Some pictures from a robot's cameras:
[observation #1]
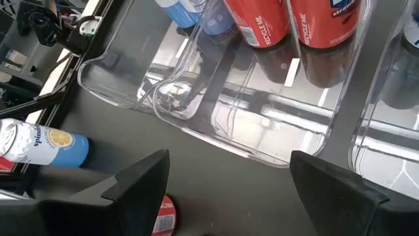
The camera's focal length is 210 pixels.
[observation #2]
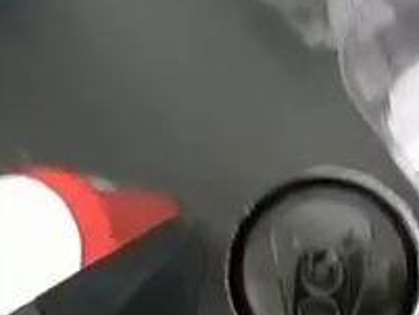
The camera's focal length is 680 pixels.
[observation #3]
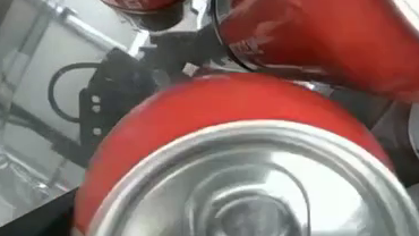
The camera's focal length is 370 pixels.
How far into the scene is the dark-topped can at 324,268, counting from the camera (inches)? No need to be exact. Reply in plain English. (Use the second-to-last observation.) It's roughly 7 in from the lens.
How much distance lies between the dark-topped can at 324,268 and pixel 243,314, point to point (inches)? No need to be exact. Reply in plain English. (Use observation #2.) About 1 in, straight-line.
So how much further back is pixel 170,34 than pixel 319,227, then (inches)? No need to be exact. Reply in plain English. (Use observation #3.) About 4 in further away.
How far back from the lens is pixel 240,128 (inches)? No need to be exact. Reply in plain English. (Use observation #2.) Close to 14 in.
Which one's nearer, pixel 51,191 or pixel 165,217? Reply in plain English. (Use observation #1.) Pixel 165,217, I think.
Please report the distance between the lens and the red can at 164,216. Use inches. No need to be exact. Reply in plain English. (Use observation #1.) It's roughly 10 in from the lens.
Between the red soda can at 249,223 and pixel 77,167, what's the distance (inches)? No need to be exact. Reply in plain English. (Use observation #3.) approx 5 in
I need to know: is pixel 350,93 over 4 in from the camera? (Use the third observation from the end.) yes
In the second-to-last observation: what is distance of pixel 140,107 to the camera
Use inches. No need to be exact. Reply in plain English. Around 15 in.
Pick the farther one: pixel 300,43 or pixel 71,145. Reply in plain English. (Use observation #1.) Pixel 71,145 is the more distant one.
